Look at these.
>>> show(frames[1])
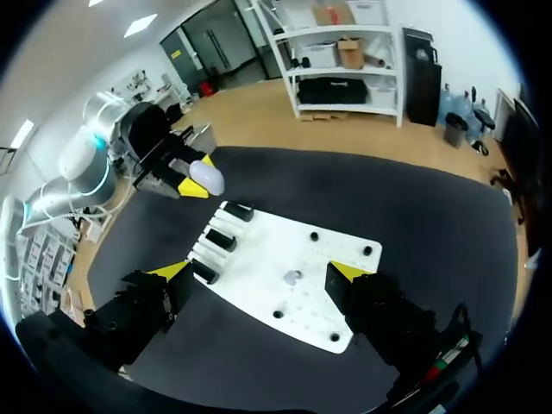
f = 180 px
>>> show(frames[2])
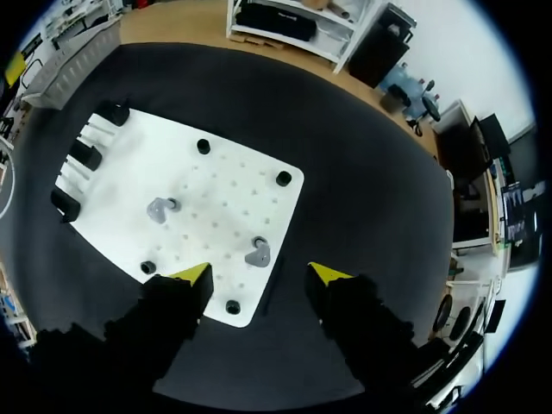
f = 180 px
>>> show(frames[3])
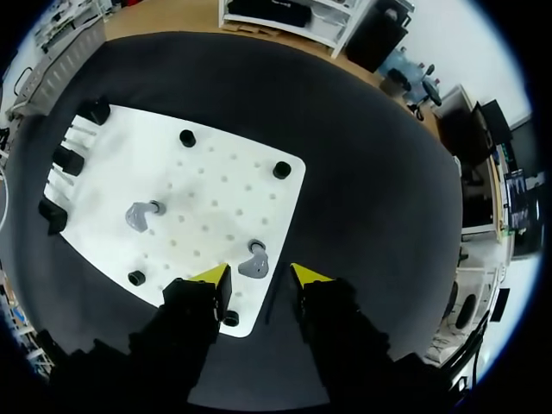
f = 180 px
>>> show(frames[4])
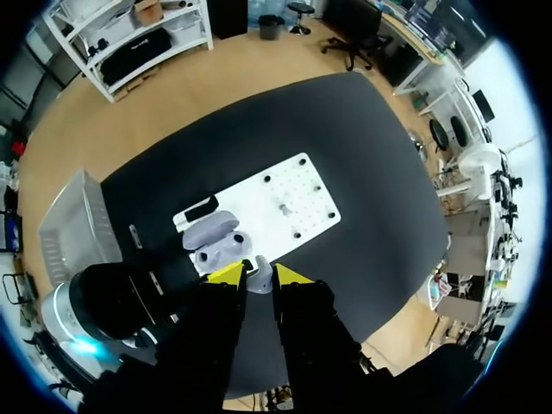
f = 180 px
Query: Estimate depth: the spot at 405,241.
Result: 36.1 centimeters
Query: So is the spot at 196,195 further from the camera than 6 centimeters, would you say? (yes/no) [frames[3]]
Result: Yes
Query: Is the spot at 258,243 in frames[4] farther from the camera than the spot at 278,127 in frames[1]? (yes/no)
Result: No
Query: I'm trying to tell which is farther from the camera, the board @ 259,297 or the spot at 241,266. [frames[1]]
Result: The spot at 241,266
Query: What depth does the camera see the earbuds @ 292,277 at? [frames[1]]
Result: 20.5 centimeters
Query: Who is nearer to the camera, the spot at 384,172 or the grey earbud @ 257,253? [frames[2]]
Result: The grey earbud @ 257,253
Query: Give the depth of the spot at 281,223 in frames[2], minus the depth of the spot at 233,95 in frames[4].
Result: -104.2 centimeters
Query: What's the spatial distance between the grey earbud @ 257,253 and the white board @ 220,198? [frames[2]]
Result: 6.2 centimeters
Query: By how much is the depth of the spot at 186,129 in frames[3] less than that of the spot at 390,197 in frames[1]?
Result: 12.8 centimeters
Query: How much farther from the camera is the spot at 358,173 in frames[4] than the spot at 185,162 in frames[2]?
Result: 21.6 centimeters
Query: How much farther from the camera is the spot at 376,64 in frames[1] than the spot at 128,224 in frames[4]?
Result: 73.2 centimeters
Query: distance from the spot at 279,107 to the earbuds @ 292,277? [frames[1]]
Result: 238.6 centimeters
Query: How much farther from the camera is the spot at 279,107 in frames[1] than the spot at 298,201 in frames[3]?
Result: 203.1 centimeters
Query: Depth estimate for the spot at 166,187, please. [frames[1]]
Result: 40.4 centimeters
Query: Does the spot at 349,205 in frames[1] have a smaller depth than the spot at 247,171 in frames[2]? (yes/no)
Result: No
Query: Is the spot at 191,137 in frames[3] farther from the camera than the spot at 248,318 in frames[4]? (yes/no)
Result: No
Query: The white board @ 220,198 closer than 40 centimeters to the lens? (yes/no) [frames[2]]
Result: Yes
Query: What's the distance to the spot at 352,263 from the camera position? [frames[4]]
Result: 34.3 centimeters
